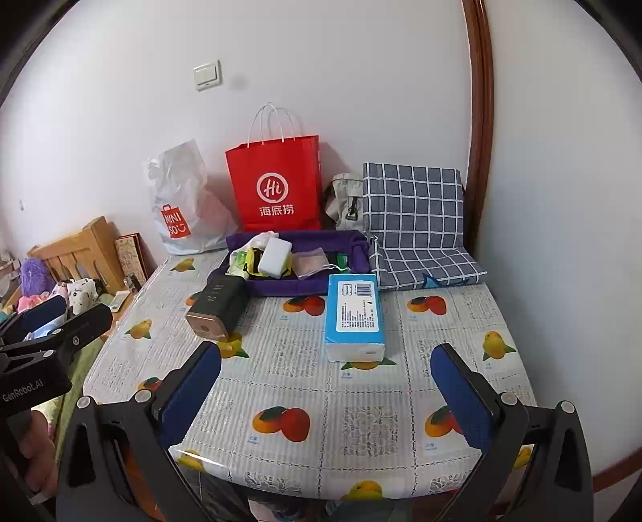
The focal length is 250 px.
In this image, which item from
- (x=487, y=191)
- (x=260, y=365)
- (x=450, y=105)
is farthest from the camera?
(x=487, y=191)

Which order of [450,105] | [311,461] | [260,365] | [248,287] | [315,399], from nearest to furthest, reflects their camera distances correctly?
[311,461]
[315,399]
[260,365]
[248,287]
[450,105]

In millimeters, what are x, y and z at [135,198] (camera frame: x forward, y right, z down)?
(732, -752, -293)

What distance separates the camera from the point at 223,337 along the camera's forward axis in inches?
16.34

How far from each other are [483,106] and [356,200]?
50.5 cm

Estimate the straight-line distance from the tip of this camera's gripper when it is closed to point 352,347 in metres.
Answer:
0.24

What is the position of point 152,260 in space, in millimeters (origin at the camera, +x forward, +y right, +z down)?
(908, -774, -55)

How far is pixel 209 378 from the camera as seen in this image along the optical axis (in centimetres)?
9.4

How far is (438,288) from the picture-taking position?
19.80 inches

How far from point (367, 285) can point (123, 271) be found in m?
1.10

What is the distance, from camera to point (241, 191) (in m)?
0.62

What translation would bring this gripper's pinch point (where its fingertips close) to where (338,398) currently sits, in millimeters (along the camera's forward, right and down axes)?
(202, 17, 149)

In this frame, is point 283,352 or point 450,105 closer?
point 283,352

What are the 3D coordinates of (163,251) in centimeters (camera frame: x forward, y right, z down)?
(87.8, -68.2, -9.2)

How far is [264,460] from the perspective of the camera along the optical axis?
0.841 ft

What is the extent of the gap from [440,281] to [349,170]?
421mm

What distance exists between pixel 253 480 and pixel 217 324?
0.864 ft

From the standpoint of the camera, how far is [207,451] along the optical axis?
10.17 inches

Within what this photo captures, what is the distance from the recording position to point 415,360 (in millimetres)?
371

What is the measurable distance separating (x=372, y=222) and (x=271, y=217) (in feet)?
0.92

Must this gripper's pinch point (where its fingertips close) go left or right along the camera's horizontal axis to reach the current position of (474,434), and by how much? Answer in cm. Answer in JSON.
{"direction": "right", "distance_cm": 5.3}

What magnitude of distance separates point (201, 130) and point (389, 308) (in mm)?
737

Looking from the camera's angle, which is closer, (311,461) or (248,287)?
(311,461)

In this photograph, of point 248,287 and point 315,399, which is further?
point 248,287

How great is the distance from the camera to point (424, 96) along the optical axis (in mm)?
537

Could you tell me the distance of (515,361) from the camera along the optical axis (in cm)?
33.2

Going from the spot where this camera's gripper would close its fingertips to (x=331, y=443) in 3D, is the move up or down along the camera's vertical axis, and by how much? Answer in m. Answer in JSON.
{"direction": "down", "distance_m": 0.193}
